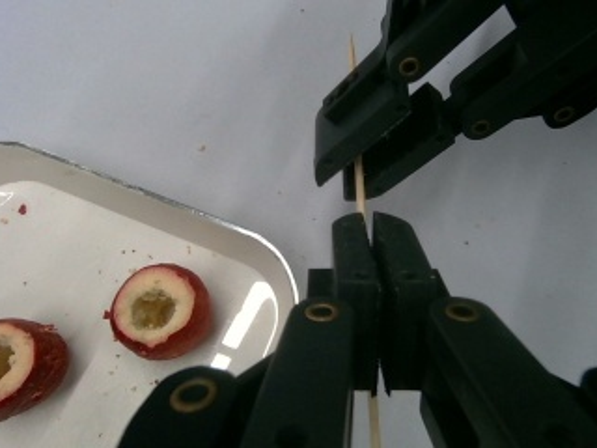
> What's the distance from my viewpoint to the surface at [239, 176], in millimetres?
173 mm
> Which one is farther, camera-wise: the surface at [592, 413] or the surface at [269, 172]?
the surface at [269, 172]
> From this vantage point, how far off is the surface at [293, 223], in millimetres?
164 mm
> What depth does the camera see the surface at [508, 157] at, in millimetres?
169 mm
> So which is further, the surface at [267, 23] or the surface at [170, 314]?
the surface at [267, 23]
